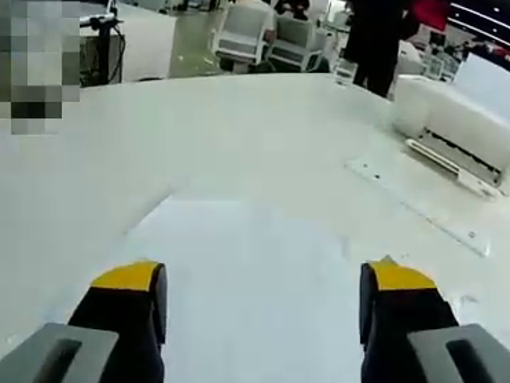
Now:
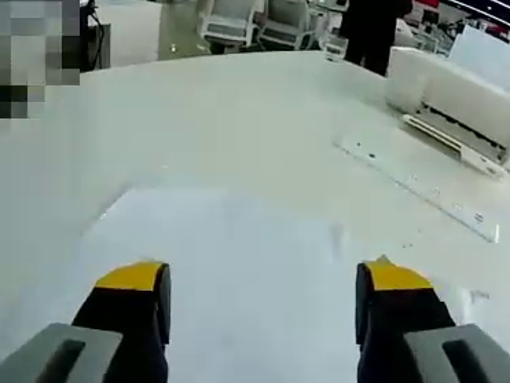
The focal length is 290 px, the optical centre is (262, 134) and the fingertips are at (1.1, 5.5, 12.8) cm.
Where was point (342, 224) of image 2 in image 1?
[348, 236]
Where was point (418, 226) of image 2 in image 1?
[415, 240]
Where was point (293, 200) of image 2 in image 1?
[305, 214]
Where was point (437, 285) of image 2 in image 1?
[440, 287]
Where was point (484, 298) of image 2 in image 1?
[474, 302]
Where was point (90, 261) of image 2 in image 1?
[107, 261]
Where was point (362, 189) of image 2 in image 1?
[366, 207]
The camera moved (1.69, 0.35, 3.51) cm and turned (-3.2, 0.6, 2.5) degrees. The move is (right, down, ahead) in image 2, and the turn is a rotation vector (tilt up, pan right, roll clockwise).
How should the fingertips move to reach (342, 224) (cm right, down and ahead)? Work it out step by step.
Match in image 1: (348, 236)
Lens distortion: too large to triangulate
Estimated depth ≈ 28.4 cm
Right of the camera ≈ 8.4 cm
Down from the camera ≈ 9.3 cm
From the fingertips = (right, down, depth) - fingertips = (8.4, 9.3, 28.4) - (1.1, 5.5, 12.8) = (7.3, 3.8, 15.6) cm
Would closing now pinch that exact spot? no
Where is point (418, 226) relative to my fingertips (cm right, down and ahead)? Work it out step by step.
Match in image 1: (415, 240)
Lens distortion: too large to triangulate
Estimated depth ≈ 29.4 cm
Right of the camera ≈ 18.4 cm
Down from the camera ≈ 10.8 cm
From the fingertips = (right, down, depth) - fingertips = (18.4, 10.8, 29.4) - (1.1, 5.5, 12.8) = (17.3, 5.3, 16.6) cm
Would closing now pinch that exact spot? no
